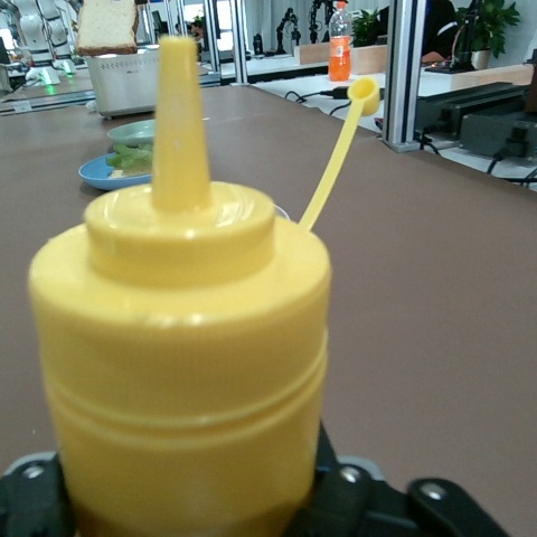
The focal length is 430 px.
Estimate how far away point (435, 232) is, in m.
0.448
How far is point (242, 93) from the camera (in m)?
1.517
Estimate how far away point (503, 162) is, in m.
0.613
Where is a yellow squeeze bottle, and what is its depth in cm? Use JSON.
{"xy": [181, 302], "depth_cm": 7.0}
